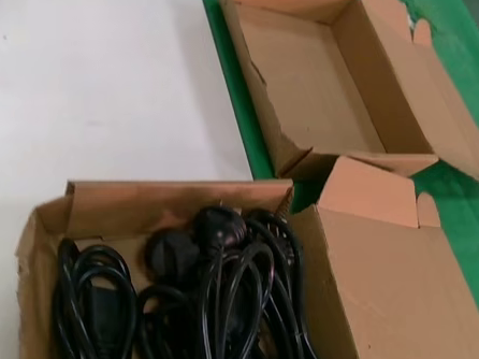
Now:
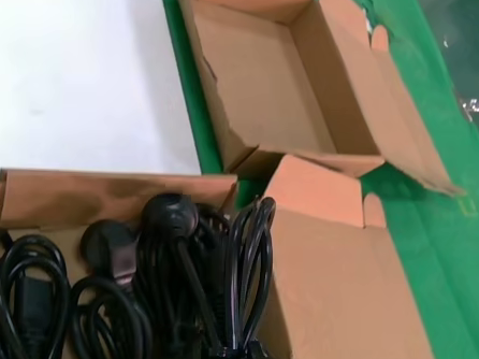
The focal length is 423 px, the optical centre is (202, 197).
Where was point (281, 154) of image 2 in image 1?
[335, 156]
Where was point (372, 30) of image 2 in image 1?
[413, 25]
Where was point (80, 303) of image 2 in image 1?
[145, 311]
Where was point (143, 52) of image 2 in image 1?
[189, 59]
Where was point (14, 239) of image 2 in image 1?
[80, 249]
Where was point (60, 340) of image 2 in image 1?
[129, 347]
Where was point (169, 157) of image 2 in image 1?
[220, 163]
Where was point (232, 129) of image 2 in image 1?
[284, 134]
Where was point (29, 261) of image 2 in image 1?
[96, 271]
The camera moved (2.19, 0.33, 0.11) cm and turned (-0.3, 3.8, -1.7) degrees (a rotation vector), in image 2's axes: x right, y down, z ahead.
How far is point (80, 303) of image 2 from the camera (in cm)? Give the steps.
Match in image 1: (145, 311)
Lens distortion: small
Without the rotation = (145, 311) rotated by (0.3, -3.8, 1.7) degrees = (113, 308)
Disparity in x = 113 - 80 = 33 px
Pixels from centre = 113 - 202 = -89 px
Depth = (focal length · move right - pixels from centre · move ahead) / disparity = (423 · 2.19 - (-89) · 0.11) / 33 = (926.37 - (-9.79)) / 33 = 936.16 / 33 = 28.4 cm
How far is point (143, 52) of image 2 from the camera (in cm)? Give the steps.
Match in image 1: (189, 59)
Lens distortion: small
Without the rotation = (189, 59) rotated by (0.3, -3.8, 1.7) degrees = (165, 55)
Disparity in x = 165 - 143 = 22 px
Pixels from centre = 165 - 202 = -37 px
Depth = (focal length · move right - pixels from centre · move ahead) / disparity = (423 · 2.19 - (-37) · 0.11) / 22 = (926.37 - (-4.07)) / 22 = 930.44 / 22 = 42.3 cm
